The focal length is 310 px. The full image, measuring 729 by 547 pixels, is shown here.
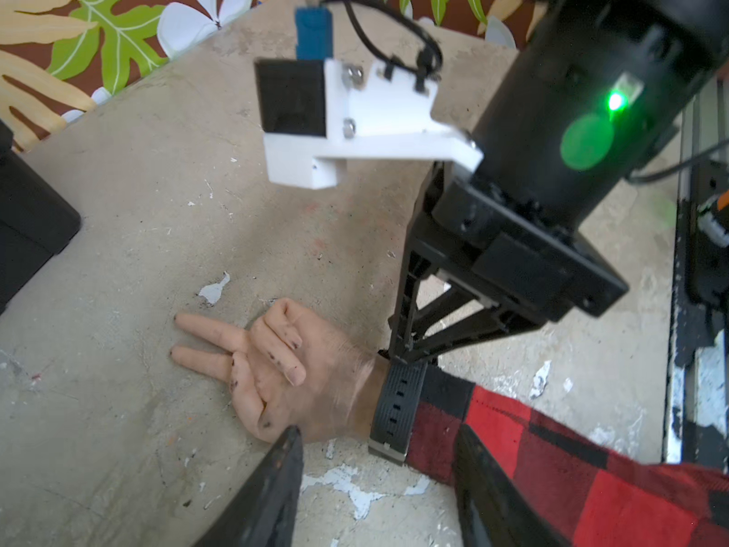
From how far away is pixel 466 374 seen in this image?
25.1 centimetres

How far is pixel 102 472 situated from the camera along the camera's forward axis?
0.230 metres

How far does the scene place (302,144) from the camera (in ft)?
0.412

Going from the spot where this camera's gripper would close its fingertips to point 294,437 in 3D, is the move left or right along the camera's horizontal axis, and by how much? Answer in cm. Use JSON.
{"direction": "left", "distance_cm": 2.5}

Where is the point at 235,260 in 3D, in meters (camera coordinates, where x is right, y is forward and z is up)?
(-0.126, 0.310, 0.013)

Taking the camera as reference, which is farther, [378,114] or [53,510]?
[53,510]

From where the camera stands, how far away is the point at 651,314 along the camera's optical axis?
0.883 feet

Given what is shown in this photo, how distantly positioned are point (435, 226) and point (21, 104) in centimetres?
57.0

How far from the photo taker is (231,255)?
313mm

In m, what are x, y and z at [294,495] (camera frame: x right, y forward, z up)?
(-0.019, 0.088, -0.058)

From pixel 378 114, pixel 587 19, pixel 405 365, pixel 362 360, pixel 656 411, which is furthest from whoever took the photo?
pixel 656 411

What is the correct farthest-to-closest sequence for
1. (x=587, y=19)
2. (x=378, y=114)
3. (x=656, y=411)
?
1. (x=656, y=411)
2. (x=378, y=114)
3. (x=587, y=19)

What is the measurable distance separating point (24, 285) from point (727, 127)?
83.7 cm

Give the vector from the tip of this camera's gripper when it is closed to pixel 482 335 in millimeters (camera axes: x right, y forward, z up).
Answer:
(50, 46, 22)

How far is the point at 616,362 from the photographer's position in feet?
0.822

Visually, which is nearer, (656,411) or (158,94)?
(656,411)

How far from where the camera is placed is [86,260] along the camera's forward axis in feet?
1.035

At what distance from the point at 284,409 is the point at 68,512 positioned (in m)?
0.160

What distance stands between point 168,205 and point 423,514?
14.35 inches

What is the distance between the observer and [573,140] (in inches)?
3.77

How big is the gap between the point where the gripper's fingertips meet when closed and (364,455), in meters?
0.152

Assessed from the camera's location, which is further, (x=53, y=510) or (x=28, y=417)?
(x=28, y=417)

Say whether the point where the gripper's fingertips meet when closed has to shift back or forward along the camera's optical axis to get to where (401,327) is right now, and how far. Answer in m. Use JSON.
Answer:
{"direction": "forward", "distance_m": 0.064}

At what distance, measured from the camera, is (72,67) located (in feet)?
1.417

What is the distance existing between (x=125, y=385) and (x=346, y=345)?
0.188 m

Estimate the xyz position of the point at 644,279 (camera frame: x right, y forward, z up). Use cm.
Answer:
(27.5, 28.6, -0.5)

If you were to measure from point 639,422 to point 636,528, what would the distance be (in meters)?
0.121
